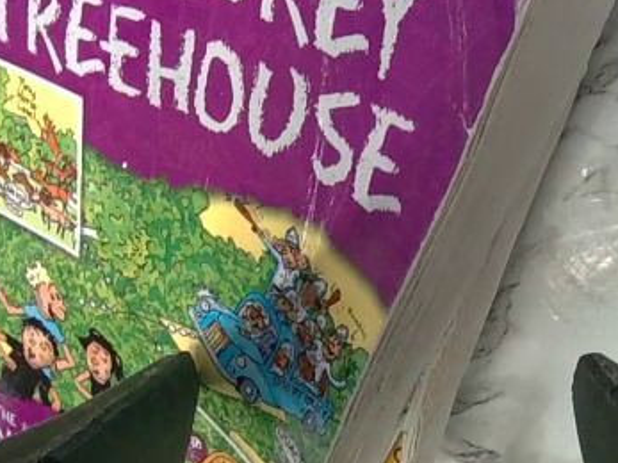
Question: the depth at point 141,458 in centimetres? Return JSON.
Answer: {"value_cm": 12.4}

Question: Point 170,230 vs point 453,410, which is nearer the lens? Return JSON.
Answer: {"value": "point 170,230"}

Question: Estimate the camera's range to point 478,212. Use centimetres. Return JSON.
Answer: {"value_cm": 11.6}

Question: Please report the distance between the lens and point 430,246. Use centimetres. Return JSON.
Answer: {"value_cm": 10.9}

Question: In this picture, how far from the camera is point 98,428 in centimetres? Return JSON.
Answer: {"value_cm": 10.9}

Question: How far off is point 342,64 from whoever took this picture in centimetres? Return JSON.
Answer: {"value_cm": 11.0}

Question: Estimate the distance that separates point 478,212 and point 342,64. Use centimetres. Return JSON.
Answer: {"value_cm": 3.3}

